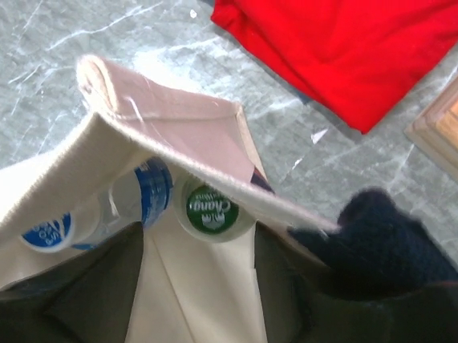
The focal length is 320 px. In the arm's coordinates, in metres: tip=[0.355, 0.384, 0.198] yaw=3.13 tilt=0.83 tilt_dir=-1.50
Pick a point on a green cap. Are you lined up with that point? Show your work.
Green cap: at (212, 212)
Spot straight below the gripper: (202, 222)
Gap right in the picture ≈ 0.005 m
Gap up in the picture ≈ 0.005 m
Picture right, in the arm's axes = (cos(yaw), sin(yaw)) = (cos(3.13), sin(3.13)) = (-1.000, 0.012)
Picture up, in the arm's axes = (-sin(yaw), cos(yaw)) = (-0.012, -1.000)
Move = gap right × picture right + gap up × picture up = 0.005 × (-1.000, 0.012) + 0.005 × (-0.012, -1.000) = (-0.005, -0.005) m
Target = tip + move = (0.355, 0.384) + (-0.005, -0.005) = (0.350, 0.379) m
Length of the move = √((-0.005)² + (-0.005)²) = 0.007 m
Lined up (within 0.02 m)? 0.007 < 0.02, so yes
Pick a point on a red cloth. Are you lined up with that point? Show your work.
Red cloth: at (354, 55)
Spot straight below the gripper: (202, 222)
Gap right in the picture ≈ 0.118 m
Gap up in the picture ≈ 0.128 m
Picture right, in the arm's axes = (cos(yaw), sin(yaw)) = (cos(3.13), sin(3.13)) = (-1.000, 0.012)
Picture up, in the arm's axes = (-sin(yaw), cos(yaw)) = (-0.012, -1.000)
Move = gap right × picture right + gap up × picture up = 0.118 × (-1.000, 0.012) + 0.128 × (-0.012, -1.000) = (-0.120, -0.127) m
Target = tip + move = (0.355, 0.384) + (-0.120, -0.127) = (0.235, 0.257) m
Length of the move = √((-0.120)² + (-0.127)²) = 0.175 m
Lined up (within 0.02 m)? 0.175 ≥ 0.02, so no
